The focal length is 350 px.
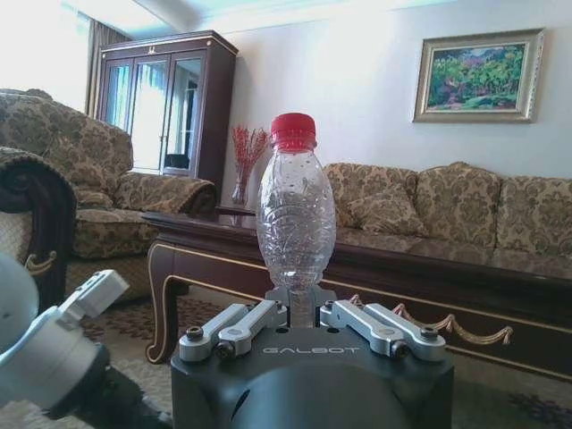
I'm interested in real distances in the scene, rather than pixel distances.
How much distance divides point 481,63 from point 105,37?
12.708 ft

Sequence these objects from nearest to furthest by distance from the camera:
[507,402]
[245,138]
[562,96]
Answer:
[507,402], [562,96], [245,138]

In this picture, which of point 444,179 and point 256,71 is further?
point 256,71

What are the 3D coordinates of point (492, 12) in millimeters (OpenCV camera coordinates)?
(1574, -1531, 2573)

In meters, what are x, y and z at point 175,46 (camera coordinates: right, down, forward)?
(-1.023, -1.671, 3.386)

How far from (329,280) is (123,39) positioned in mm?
4473

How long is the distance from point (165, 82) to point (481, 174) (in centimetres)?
292.4

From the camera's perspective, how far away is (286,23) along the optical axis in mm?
3349

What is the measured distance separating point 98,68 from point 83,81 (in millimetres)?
225

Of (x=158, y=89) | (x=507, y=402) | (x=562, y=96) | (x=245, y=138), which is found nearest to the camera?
(x=507, y=402)

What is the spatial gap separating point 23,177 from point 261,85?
8.719 feet

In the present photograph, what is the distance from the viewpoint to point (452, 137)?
8.811 ft

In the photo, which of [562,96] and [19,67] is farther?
[19,67]

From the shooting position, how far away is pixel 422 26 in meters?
2.793

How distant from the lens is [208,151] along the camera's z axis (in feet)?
11.102

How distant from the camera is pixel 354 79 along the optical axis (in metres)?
3.040

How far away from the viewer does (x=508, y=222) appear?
2.220 m

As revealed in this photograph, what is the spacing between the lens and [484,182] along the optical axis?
92.38 inches

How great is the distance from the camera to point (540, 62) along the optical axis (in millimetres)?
2422

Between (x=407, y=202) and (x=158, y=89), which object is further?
(x=158, y=89)

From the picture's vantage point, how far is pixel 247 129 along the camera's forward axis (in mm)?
3530

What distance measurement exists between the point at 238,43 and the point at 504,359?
3667 millimetres

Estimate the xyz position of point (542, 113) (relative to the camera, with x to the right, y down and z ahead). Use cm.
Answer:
(183.5, -73.3, 242.5)
